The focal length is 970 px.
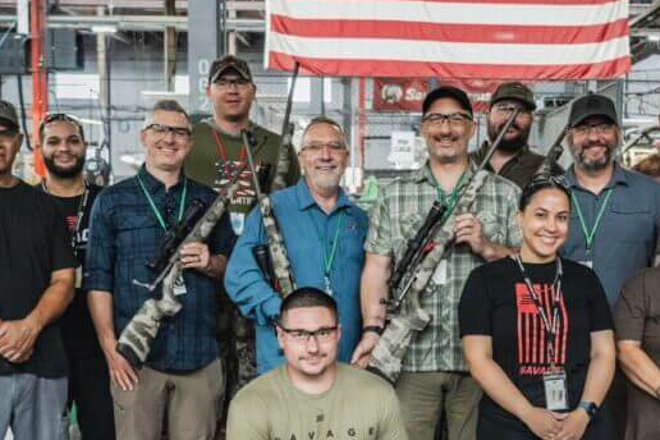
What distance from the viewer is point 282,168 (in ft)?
14.3

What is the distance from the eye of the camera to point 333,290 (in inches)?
148

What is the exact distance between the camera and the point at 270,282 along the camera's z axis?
3.72 m

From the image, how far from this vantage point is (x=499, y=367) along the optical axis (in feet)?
10.1

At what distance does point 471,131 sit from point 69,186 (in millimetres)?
1896

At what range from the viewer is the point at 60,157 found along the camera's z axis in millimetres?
4469

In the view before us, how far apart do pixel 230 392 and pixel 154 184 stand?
122cm

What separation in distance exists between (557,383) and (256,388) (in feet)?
3.19

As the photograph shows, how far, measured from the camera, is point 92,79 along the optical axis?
26478mm

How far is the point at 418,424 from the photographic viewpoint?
12.0ft

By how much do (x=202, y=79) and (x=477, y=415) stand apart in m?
2.79

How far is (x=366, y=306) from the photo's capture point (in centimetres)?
365

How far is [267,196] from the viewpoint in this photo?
155 inches

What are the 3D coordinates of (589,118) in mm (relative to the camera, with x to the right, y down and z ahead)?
(1004, -394, 3715)

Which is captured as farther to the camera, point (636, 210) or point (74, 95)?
point (74, 95)

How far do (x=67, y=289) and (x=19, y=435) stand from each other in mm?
571

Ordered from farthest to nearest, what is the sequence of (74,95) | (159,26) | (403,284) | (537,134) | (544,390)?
1. (74,95)
2. (159,26)
3. (537,134)
4. (403,284)
5. (544,390)

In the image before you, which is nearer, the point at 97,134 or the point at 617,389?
the point at 617,389

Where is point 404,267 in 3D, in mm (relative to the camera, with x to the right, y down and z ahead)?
(283, 181, 3628)

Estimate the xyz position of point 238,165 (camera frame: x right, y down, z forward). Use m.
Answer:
(-0.41, -0.24, 4.52)

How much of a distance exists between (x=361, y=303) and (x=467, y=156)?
0.76 meters

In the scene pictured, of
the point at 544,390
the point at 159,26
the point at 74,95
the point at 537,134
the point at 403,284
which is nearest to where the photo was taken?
the point at 544,390
